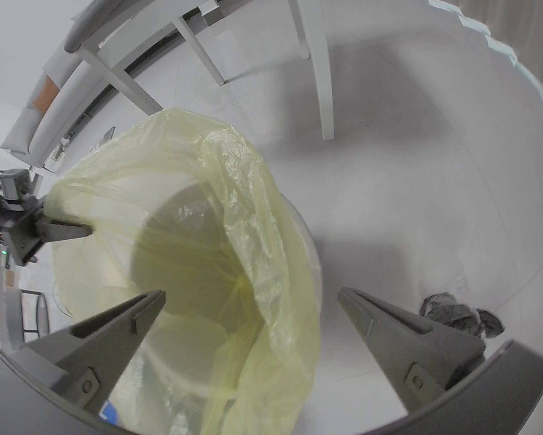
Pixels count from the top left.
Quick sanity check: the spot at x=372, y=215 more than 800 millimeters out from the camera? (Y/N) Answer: N
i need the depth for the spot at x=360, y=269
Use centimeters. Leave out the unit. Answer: 33.9
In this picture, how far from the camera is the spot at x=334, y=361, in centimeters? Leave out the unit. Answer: 30.8
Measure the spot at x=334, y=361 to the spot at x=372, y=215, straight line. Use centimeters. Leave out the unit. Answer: 28.8
